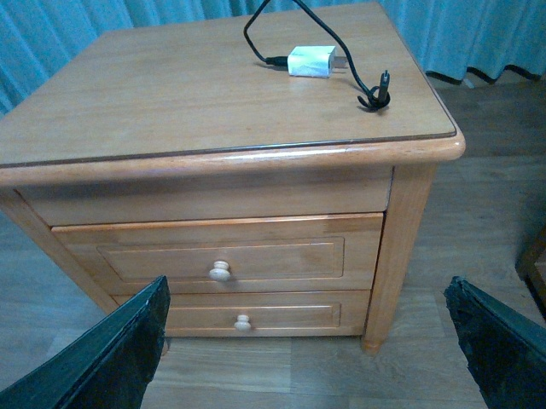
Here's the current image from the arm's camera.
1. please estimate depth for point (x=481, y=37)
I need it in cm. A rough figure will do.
117 centimetres.
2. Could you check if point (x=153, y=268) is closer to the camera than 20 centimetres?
No.
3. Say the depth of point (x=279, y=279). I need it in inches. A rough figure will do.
17 inches.
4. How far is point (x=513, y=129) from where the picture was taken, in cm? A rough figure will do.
105 centimetres.
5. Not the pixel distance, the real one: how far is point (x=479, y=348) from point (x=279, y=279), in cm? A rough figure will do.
36 centimetres.
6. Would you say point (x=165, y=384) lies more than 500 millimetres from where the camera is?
Yes.
